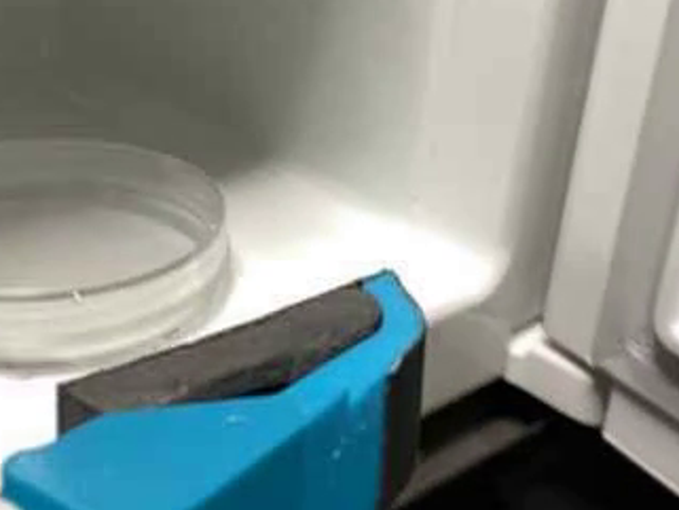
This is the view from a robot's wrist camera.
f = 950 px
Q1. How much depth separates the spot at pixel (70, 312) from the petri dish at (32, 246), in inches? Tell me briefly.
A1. Around 2.1 inches, I think.

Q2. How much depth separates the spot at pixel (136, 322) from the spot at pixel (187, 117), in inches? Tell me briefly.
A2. Around 5.5 inches, I think.

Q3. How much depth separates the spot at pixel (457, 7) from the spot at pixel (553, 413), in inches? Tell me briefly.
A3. Around 1.6 inches, I think.

